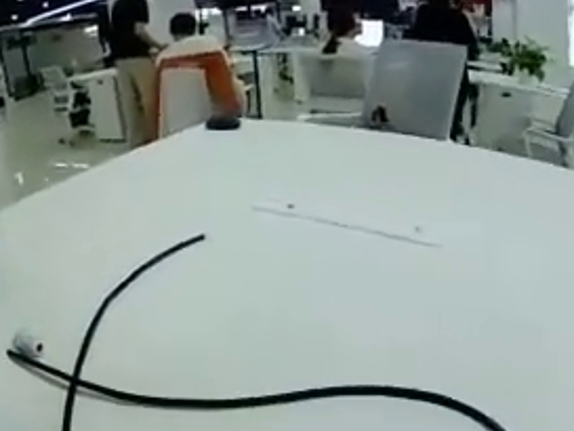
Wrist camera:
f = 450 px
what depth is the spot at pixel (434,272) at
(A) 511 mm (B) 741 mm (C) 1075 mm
A
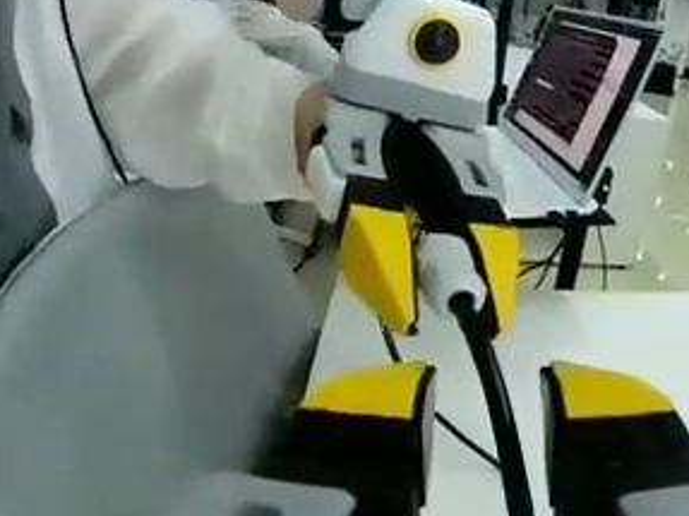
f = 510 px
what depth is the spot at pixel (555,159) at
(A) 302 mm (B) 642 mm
B
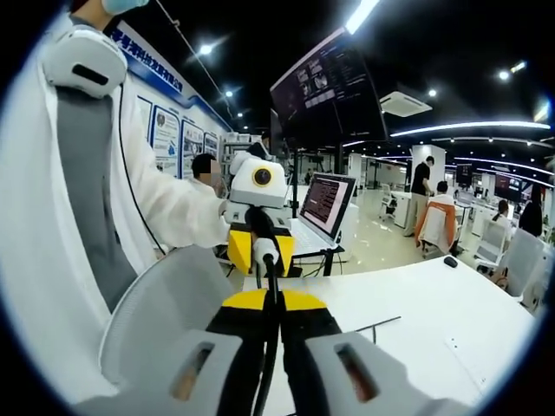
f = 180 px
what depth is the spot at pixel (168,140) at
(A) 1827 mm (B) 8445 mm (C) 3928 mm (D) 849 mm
A
